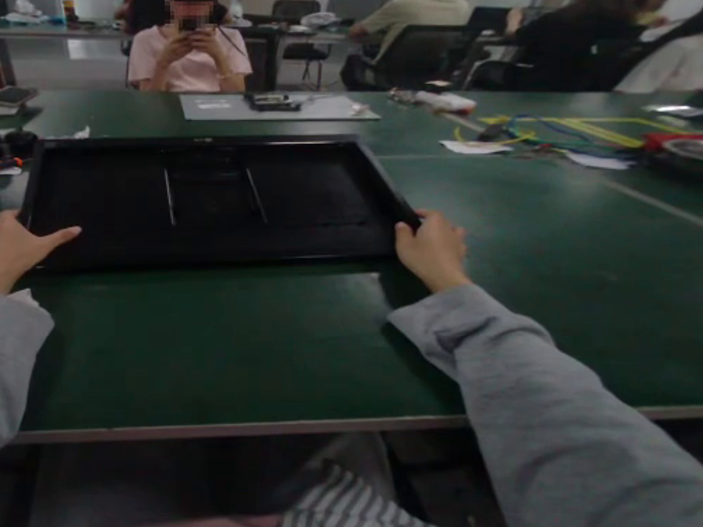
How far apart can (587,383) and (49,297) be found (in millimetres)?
430

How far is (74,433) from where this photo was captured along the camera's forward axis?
0.257 meters

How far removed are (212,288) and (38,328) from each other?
0.176m

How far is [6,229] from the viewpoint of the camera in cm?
35.4

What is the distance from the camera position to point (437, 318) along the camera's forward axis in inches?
16.86

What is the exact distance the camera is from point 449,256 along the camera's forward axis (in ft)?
1.668

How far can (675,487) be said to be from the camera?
0.316 m

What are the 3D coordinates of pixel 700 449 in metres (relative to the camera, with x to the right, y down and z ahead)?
(0.467, 0.355, 0.899)

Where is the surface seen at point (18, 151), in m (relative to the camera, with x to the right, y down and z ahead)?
(-0.567, -0.264, 0.607)

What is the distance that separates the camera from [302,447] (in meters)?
0.535

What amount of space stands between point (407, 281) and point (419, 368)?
139mm

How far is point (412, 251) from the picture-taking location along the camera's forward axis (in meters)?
0.515

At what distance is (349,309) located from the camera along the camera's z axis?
1.478 feet

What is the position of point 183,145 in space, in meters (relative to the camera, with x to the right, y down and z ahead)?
(-0.243, -0.237, 0.608)

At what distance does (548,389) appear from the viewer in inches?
14.45
